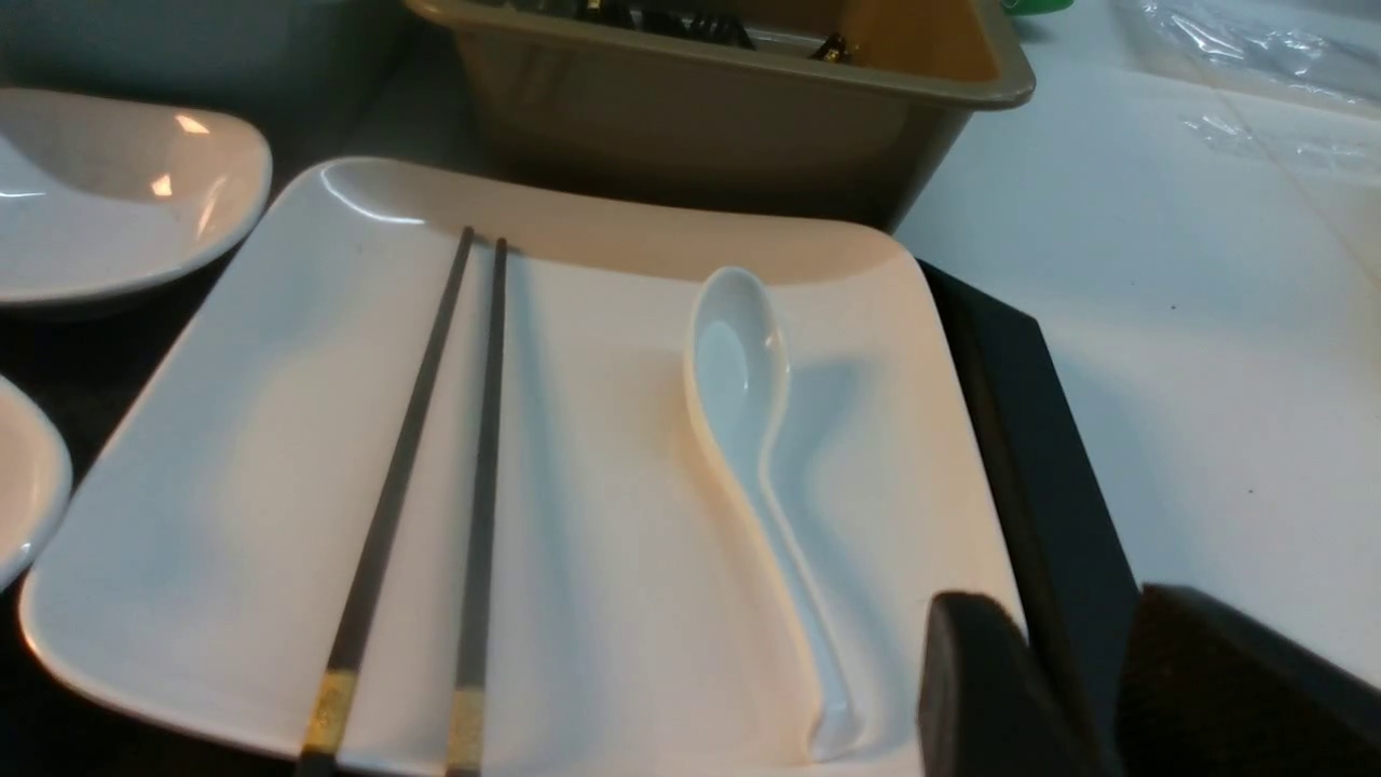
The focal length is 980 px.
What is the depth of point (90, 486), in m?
0.243
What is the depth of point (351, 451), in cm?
28.4
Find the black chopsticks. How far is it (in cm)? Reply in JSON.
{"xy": [399, 475], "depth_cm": 28.0}
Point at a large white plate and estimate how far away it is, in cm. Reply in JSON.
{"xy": [605, 433], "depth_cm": 30.5}
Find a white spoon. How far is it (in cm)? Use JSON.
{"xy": [739, 368], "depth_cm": 33.7}
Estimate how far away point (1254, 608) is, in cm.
30.1
